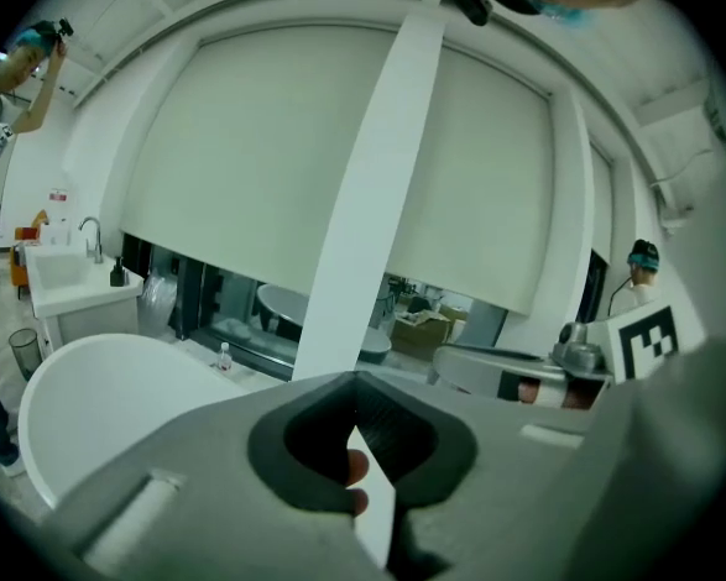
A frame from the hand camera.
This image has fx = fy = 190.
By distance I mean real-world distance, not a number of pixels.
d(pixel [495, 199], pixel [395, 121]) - 0.534 meters.
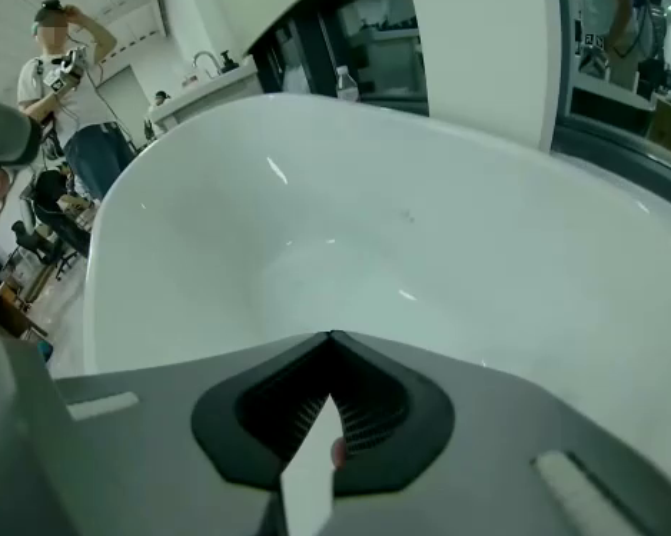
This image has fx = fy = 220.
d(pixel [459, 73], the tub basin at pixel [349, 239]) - 0.558 meters.
